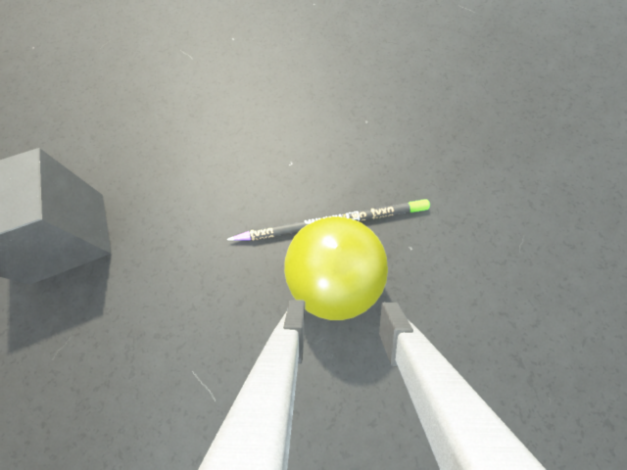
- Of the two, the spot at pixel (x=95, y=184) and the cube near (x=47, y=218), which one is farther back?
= spot at pixel (x=95, y=184)
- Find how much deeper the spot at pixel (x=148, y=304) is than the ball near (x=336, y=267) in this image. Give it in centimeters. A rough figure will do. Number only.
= 5
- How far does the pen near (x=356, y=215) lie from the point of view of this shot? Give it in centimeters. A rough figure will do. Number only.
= 19
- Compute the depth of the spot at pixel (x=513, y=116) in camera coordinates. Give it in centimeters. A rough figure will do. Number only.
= 23
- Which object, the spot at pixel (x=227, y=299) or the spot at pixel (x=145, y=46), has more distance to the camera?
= spot at pixel (x=145, y=46)
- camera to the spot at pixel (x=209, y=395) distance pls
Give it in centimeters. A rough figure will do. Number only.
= 15
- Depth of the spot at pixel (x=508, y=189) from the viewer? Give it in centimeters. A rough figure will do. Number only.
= 20
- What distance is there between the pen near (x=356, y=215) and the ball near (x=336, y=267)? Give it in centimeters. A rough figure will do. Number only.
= 7
